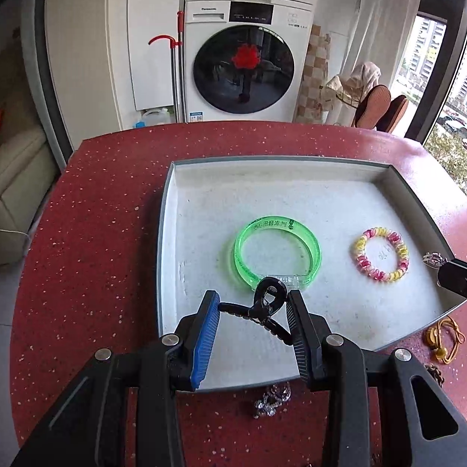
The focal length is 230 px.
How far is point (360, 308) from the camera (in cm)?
17.9
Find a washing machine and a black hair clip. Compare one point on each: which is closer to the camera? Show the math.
Washing machine: at (245, 44), depth ≈ 77.8 cm
Black hair clip: at (261, 311), depth ≈ 11.1 cm
Compare the depths: 11.1 < 77.8
Closer: black hair clip
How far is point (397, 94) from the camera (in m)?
0.844
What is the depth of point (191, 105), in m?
1.012
